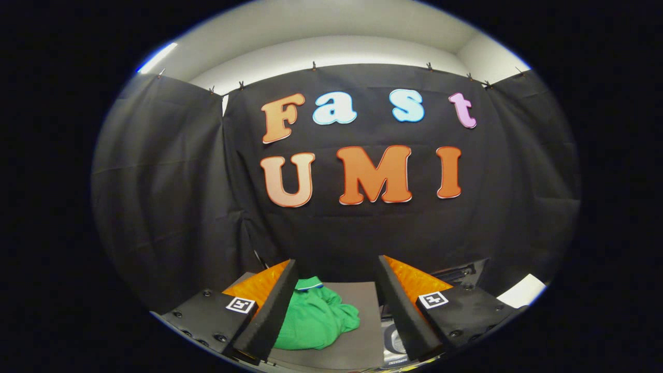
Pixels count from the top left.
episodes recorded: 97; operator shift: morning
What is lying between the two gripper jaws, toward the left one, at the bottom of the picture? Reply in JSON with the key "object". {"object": "green garment"}
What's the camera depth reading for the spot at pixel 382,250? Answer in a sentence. As far as I can tell, the spot at pixel 382,250 is 896mm from the camera.
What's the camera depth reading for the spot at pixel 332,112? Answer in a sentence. In camera coordinates, the spot at pixel 332,112 has a depth of 836mm.
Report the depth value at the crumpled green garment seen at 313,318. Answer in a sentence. The crumpled green garment seen at 313,318 appears at a camera distance of 249mm.
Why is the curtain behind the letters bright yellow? It isn't yellow; the curtain is black.
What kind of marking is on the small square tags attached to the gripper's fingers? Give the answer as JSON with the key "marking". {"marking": "black and white square fiducial-style pattern"}
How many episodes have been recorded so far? 97 episodes
